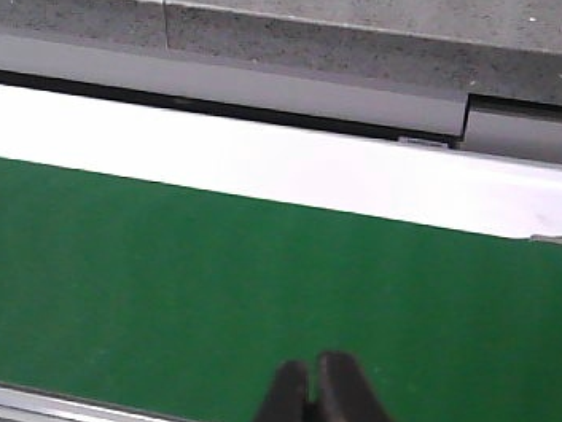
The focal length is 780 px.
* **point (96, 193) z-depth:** 43.4cm
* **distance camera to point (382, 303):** 36.8cm
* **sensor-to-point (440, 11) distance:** 56.5cm
